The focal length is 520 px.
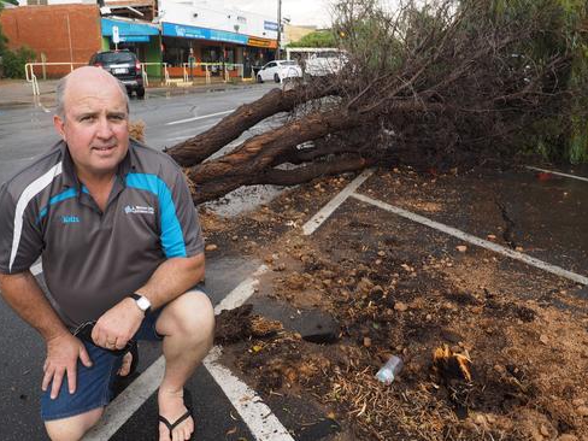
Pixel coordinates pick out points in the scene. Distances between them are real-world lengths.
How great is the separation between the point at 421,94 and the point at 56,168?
570 cm

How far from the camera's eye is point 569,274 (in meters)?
4.27

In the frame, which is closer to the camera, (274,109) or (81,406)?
(81,406)

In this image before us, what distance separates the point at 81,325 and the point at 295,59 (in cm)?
665

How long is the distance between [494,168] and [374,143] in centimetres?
229

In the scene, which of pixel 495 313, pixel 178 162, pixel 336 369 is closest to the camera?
pixel 336 369

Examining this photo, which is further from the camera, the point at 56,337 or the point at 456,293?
the point at 456,293

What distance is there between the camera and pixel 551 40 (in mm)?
8113

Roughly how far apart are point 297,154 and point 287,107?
0.74 meters

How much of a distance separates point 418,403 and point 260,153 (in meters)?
3.63

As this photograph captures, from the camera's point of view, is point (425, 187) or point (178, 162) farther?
point (425, 187)

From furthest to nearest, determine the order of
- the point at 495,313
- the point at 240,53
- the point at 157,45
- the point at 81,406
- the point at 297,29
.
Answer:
the point at 297,29
the point at 240,53
the point at 157,45
the point at 495,313
the point at 81,406

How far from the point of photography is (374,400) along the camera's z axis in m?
2.48

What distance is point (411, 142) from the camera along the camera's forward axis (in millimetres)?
7519

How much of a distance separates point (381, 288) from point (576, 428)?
154 centimetres

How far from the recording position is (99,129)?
6.71ft

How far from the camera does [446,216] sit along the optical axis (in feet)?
18.8

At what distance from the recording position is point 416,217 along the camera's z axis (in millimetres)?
5616

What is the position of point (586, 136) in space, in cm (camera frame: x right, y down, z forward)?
(457, -131, 846)

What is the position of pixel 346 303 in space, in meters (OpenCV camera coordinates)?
(0.35, 0.55, 3.53)

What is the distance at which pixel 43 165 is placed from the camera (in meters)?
2.07

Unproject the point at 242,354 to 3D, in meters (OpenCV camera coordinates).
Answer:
(-0.28, 0.74, 2.87)

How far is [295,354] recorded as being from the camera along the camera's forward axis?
2.85 m
